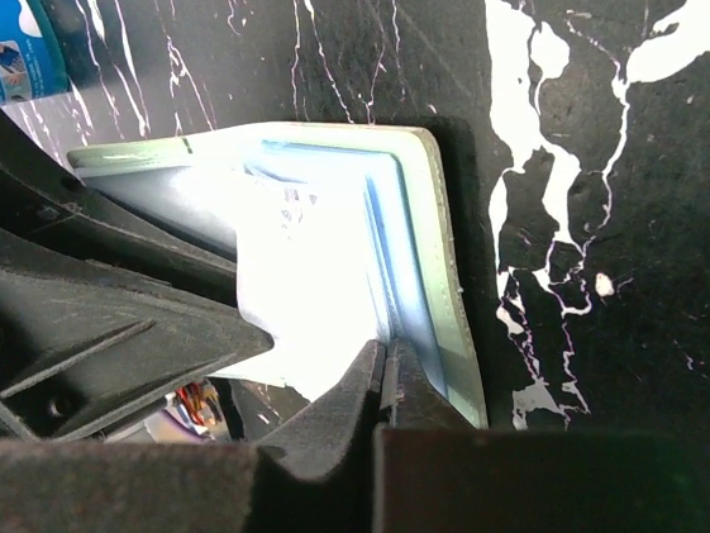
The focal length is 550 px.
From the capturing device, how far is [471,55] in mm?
104

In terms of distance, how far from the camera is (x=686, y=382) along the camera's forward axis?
0.307ft

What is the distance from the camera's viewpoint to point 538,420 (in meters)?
0.13

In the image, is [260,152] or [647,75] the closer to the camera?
[647,75]

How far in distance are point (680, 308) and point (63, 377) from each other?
0.18m

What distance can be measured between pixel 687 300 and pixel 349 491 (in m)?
0.07

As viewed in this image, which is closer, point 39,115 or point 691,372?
point 691,372

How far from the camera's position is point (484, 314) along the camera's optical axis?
0.13m

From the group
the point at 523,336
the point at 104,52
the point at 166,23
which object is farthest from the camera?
the point at 104,52

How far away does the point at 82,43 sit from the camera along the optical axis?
0.28m

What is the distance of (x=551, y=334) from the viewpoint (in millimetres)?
116

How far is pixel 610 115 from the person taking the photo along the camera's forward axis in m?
0.09

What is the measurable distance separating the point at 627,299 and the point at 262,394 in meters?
0.23

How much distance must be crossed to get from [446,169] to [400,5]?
3.5cm

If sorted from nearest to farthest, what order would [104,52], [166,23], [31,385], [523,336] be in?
[523,336], [31,385], [166,23], [104,52]

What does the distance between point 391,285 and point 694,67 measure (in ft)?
0.27

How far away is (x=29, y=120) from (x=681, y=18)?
1.626ft

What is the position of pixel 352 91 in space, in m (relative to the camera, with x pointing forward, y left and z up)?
(0.137, 0.000, 0.043)

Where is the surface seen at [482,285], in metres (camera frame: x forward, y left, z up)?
(0.127, -0.030, -0.004)

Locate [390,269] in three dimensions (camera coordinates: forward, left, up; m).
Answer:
(0.138, -0.009, -0.001)

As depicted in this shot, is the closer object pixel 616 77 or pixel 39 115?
pixel 616 77

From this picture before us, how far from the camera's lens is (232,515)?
1.27 inches

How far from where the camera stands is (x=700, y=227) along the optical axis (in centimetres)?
8.2
